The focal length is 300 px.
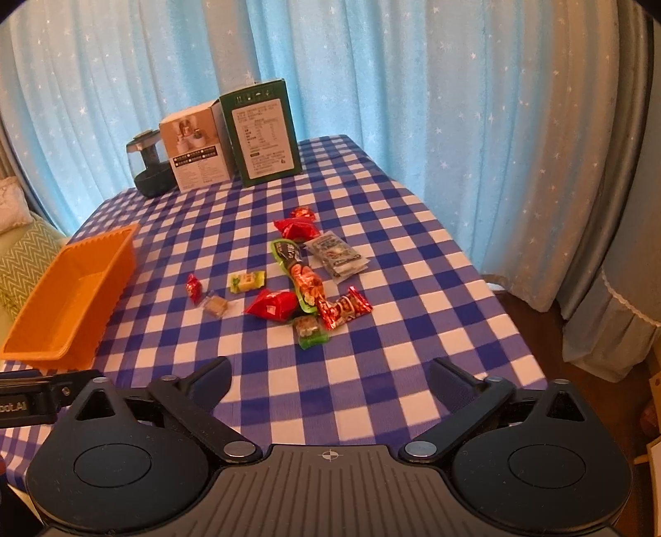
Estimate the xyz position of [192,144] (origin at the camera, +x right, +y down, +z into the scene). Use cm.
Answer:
(-30.6, -31.6, 59.1)

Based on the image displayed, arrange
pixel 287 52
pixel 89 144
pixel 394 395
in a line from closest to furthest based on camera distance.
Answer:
pixel 394 395 < pixel 287 52 < pixel 89 144

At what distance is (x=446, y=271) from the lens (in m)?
0.351

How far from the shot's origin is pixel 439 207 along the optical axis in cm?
95.9

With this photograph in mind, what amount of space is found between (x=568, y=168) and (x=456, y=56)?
1.782 feet

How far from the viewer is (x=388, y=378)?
0.264 m

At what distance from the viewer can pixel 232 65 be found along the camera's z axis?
0.637 meters

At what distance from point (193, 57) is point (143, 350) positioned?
911mm

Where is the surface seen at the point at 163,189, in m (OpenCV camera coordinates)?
(-0.422, -0.245, 0.678)

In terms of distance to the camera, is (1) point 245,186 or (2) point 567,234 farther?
(2) point 567,234

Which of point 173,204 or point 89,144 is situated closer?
point 173,204

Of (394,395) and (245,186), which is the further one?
(245,186)

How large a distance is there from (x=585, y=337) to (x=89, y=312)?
4.716ft

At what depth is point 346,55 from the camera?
0.651m

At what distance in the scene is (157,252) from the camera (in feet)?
1.564

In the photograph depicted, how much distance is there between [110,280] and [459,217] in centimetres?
98.2

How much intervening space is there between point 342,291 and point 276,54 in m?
0.787

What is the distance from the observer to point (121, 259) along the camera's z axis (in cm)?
39.6

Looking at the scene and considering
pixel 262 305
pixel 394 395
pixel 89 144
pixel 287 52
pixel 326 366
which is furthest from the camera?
pixel 89 144

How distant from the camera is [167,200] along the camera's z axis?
25.32 inches

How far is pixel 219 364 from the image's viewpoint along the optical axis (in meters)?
0.114

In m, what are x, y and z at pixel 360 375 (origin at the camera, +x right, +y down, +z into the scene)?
(0.028, 0.081, 0.271)

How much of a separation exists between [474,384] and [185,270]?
0.431 metres
